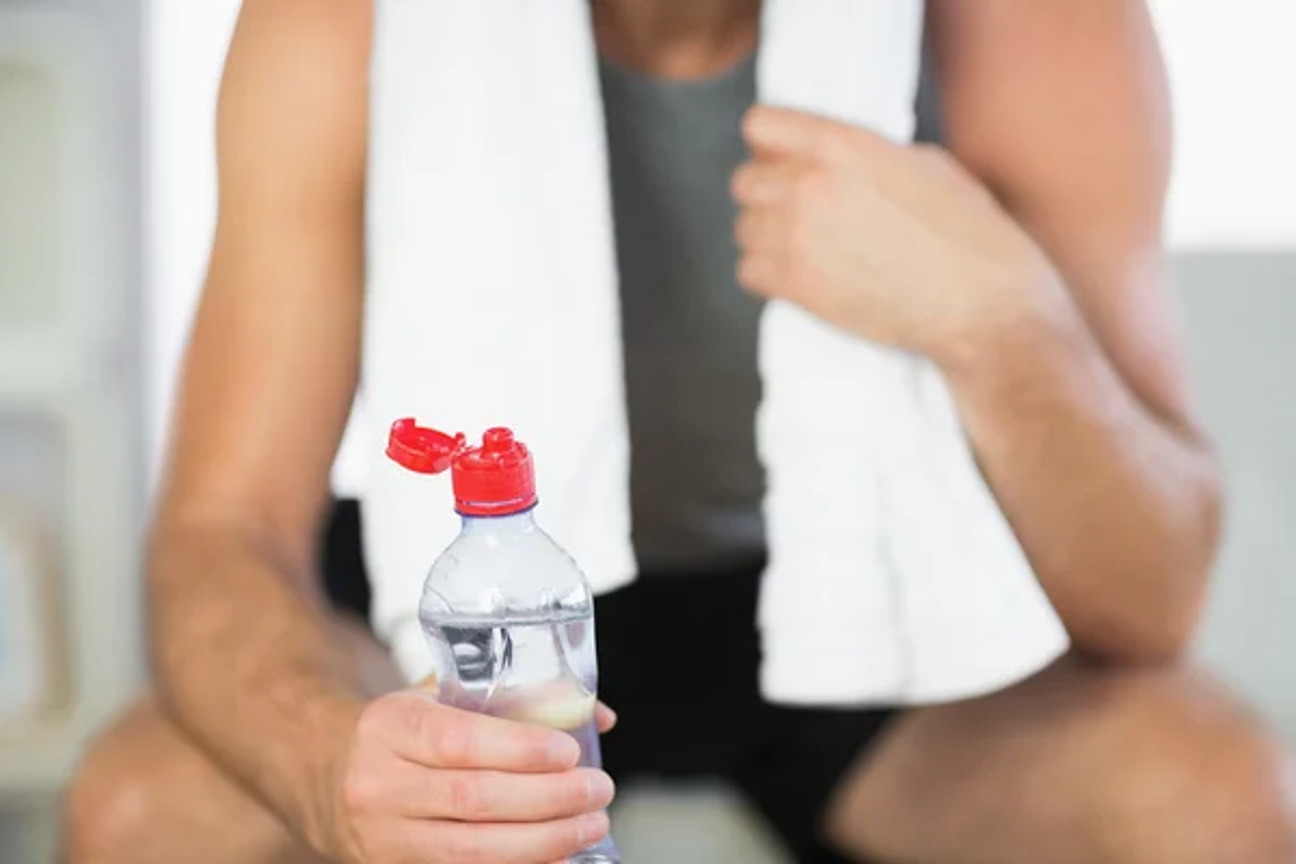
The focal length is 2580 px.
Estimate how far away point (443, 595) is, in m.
1.00
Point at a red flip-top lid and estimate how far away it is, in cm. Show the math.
Position in the image: (469, 467)
Edge pixels: (389, 435), (534, 491)
Size in the image = sqrt((534 - 389)^2 + (491 - 435)^2) = 155 px
Physical size: about 5.6 cm
Distance from the camera = focal length * physical size / size in the image = 2580 * 5.6 / 155 = 93.2 cm
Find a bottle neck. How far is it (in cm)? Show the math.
Position in the image: (502, 523)
Edge pixels: (463, 525), (534, 521)
Size in the image = sqrt((534 - 463)^2 + (525 - 521)^2) = 71 px
Physical size: about 2.7 cm
Distance from the camera = focal length * physical size / size in the image = 2580 * 2.7 / 71 = 98.1 cm
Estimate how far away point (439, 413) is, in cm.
110.2
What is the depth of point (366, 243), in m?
1.11
